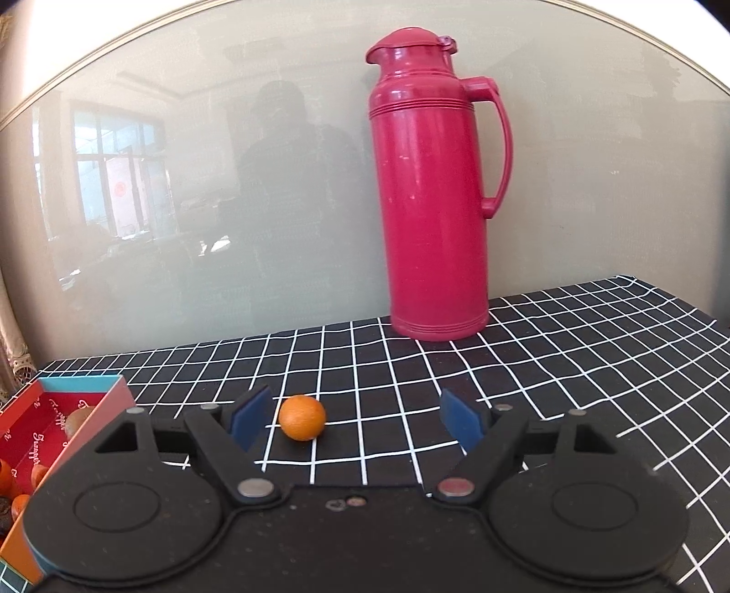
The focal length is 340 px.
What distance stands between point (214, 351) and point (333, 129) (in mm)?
345

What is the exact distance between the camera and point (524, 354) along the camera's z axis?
335 mm

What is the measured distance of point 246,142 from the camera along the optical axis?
412 mm

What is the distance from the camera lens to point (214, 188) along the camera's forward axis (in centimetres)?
43.0

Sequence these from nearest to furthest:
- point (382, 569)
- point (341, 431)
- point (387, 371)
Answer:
point (382, 569) < point (341, 431) < point (387, 371)

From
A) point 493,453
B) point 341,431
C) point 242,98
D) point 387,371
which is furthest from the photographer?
point 242,98

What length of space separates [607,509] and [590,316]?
0.436 m

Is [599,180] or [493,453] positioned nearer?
[493,453]

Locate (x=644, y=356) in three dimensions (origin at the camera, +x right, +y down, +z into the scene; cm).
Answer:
(32.0, 5.2, 27.5)

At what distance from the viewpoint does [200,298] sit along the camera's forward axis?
1.587 ft

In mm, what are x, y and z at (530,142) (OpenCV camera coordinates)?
(265, -257, 425)

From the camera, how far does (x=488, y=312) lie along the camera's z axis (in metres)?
0.416

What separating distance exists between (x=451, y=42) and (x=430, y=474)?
427 millimetres

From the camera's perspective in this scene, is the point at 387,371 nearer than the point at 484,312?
Yes

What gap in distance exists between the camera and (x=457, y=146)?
0.323 m

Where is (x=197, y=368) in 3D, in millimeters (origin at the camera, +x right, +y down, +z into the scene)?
(-205, 75, 397)

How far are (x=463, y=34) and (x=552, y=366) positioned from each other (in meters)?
0.474

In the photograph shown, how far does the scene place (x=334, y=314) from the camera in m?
0.504

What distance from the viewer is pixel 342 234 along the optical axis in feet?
1.529

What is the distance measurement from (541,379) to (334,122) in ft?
1.320

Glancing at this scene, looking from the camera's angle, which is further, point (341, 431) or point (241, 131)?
point (241, 131)

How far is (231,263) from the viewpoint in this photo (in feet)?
1.542

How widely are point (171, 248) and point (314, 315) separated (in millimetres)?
245
